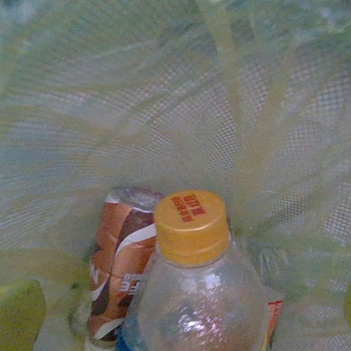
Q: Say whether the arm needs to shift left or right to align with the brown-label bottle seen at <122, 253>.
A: left
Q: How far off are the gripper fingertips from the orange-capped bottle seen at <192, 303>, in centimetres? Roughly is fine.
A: roughly 6 centimetres
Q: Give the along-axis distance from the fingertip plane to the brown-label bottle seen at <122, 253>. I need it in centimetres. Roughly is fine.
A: roughly 12 centimetres
